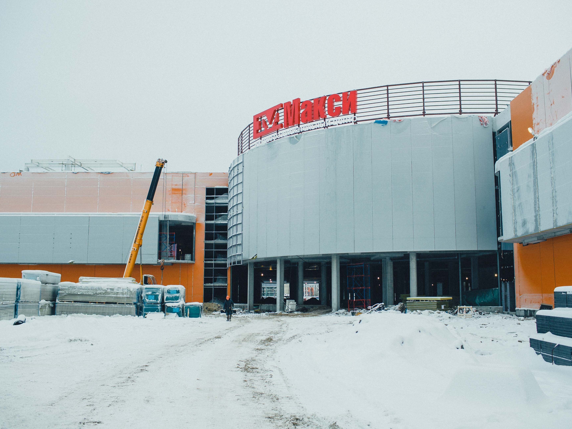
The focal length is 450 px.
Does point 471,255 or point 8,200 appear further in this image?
point 8,200

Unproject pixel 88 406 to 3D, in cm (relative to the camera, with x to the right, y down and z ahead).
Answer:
(-287, 278, 659)

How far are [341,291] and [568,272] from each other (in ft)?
90.4

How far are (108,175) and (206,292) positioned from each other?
14939 millimetres

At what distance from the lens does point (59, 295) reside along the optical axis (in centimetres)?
2503

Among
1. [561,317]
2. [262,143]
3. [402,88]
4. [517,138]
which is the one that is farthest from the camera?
[262,143]

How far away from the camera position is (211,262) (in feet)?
142

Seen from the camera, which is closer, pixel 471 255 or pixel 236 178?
pixel 471 255

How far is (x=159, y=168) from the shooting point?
31.9 m

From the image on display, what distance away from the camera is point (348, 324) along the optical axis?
20.7m

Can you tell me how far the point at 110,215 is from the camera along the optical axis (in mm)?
41440

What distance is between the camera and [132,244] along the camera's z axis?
1488 inches

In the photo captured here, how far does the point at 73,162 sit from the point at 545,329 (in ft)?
154

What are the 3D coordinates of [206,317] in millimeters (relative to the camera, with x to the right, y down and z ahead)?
(-5162, 6685, 29438)

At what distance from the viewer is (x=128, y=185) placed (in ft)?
145

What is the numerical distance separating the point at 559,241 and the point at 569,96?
641cm

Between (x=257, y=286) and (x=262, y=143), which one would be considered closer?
(x=262, y=143)

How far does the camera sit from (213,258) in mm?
43358

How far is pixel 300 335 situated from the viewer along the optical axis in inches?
678

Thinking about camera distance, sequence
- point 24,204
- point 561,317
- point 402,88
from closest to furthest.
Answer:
point 561,317
point 402,88
point 24,204

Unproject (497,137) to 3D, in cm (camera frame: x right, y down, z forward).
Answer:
(1370, -501, 2882)

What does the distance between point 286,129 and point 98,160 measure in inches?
874

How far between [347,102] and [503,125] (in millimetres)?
10518
